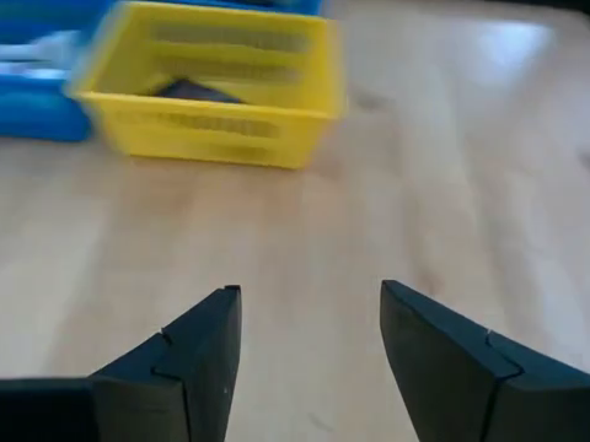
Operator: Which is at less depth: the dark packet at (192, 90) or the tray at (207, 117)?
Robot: the tray
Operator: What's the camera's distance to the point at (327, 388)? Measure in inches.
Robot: 8 in
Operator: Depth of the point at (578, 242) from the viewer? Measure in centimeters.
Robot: 26 cm
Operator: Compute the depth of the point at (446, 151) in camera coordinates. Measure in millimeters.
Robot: 302 mm
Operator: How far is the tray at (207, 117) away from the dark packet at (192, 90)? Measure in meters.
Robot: 0.09 m
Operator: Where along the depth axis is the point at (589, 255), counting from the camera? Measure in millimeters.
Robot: 257 mm
